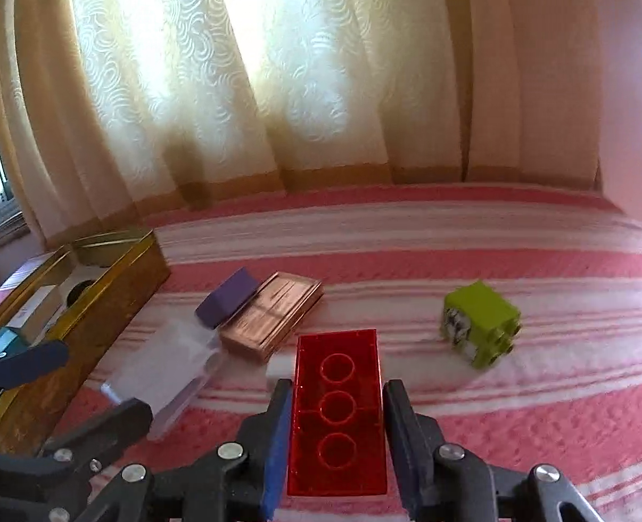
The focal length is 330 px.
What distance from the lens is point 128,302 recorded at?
257 millimetres

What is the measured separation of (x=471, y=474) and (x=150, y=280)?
1.005 ft

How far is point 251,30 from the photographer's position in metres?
0.343

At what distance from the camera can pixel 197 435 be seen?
0.504 ft

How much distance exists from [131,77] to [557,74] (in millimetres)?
593

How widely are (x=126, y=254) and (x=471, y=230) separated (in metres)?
0.332

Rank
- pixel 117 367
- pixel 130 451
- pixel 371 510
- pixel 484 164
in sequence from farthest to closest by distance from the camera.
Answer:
pixel 484 164 → pixel 117 367 → pixel 130 451 → pixel 371 510

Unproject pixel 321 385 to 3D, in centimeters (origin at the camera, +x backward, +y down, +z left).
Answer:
(-11.1, 4.5, 0.0)

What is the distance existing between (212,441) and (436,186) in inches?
15.85

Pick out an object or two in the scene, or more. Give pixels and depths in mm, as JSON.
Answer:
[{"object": "striped bedspread", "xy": [574, 417], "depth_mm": 122}, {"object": "translucent red brick", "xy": [338, 407], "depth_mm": 104}]

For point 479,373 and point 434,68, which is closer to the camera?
point 479,373

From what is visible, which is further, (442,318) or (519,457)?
(442,318)

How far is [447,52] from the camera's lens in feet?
1.066

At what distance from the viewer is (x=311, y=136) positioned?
415 millimetres

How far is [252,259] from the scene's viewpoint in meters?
0.317

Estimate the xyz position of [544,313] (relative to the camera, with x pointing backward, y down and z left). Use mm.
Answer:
(-194, 33, -162)

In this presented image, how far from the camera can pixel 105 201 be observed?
46.6 cm

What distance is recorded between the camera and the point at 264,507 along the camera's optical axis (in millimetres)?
58
